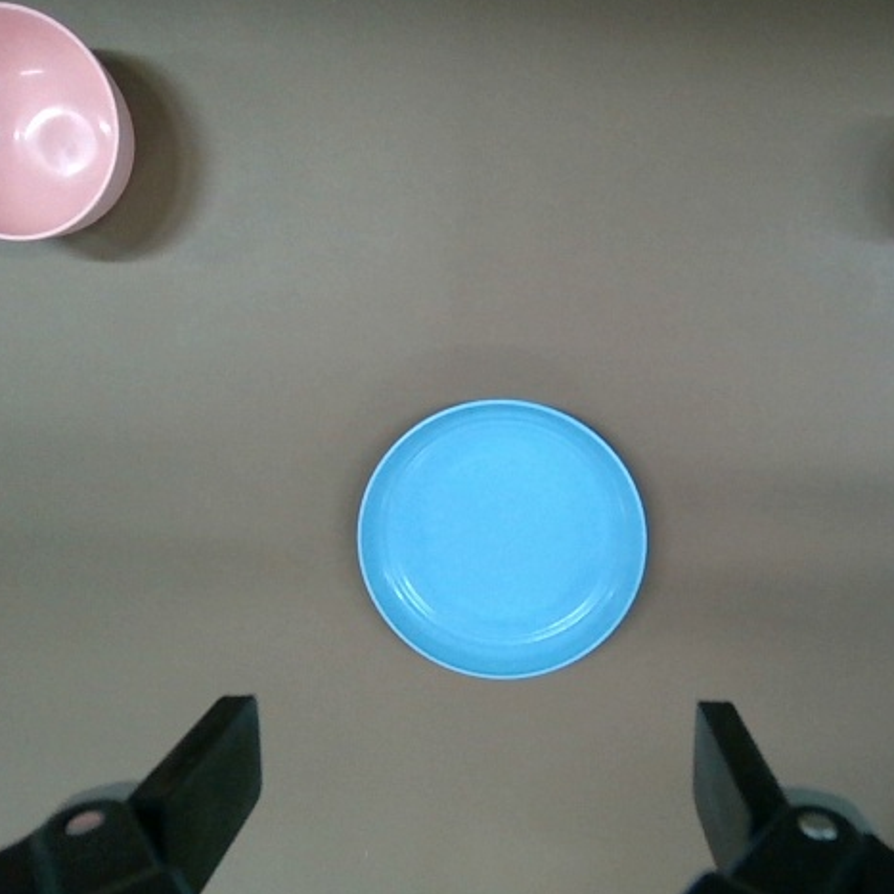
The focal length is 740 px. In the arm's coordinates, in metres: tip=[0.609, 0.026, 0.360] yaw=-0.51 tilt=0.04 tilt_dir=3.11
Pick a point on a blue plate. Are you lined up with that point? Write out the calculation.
Blue plate: at (500, 521)
Where the gripper would land: (532, 466)
Offset right in the image ~ -0.024 m
Offset up in the image ~ -0.040 m
Image right, in the arm's axes = (cos(yaw), sin(yaw)) = (cos(-0.51), sin(-0.51)) = (0.873, -0.488)
Image up, in the arm's axes = (-sin(yaw), cos(yaw)) = (0.488, 0.873)
Move = offset right * image right + offset up * image up = -0.024 * (0.873, -0.488) + (-0.040) * (0.488, 0.873) = (-0.040, -0.023) m
New position = tip + move = (0.609, 0.026) + (-0.040, -0.023) = (0.569, 0.003) m
Distance to move = sqrt((-0.040)**2 + (-0.023)**2) = 0.046 m
Lined up (within 0.02 m)? 0.046 >= 0.02, so no
